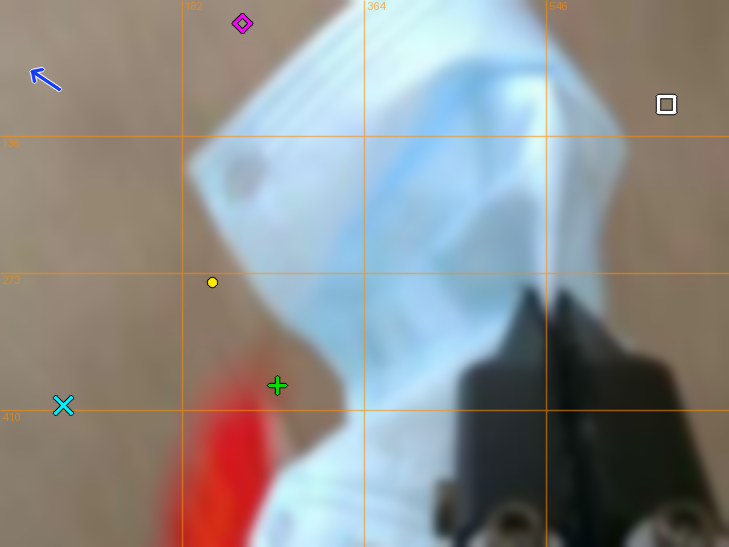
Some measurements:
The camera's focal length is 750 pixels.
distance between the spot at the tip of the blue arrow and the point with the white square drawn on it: 39 cm
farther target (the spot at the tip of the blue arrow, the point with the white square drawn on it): the spot at the tip of the blue arrow
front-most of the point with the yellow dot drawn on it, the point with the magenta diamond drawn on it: the point with the yellow dot drawn on it
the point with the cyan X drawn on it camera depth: 39 cm
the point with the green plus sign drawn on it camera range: 36 cm
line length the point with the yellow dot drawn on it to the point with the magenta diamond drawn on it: 15 cm
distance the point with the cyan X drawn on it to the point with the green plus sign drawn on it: 11 cm
